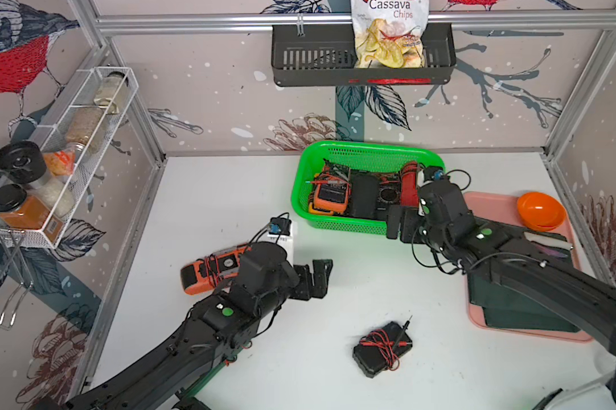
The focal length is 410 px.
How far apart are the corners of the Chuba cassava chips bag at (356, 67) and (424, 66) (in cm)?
14.8
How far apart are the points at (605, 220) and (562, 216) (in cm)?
12.2
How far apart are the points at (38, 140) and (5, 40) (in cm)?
17.9
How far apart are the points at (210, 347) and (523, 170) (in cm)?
100.1
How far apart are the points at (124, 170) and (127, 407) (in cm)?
80.4
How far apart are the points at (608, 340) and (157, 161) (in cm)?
119.2
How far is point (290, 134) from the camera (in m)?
1.241
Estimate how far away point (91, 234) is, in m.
0.967
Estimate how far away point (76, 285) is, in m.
0.902
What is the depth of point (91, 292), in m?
0.957
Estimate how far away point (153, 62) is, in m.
1.061
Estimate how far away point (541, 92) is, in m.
1.161
